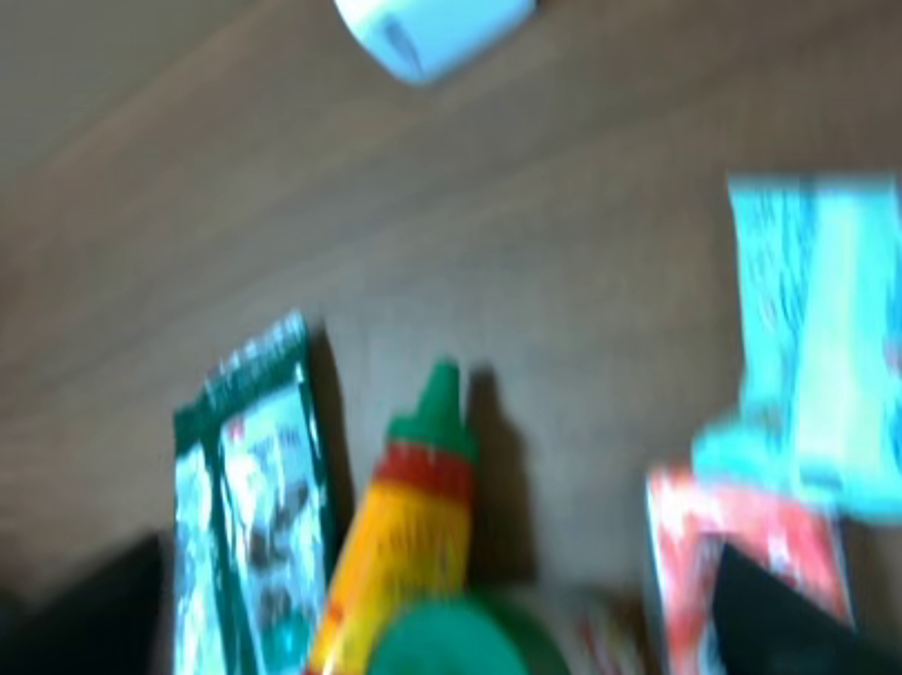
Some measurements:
how far till the fingertips are even with the package seen at (252, 491)
Measure in centimetres. Format: JSON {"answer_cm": 23.3}
hmm, the package seen at (252, 491)... left of my hand or right? Format: JSON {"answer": "left"}
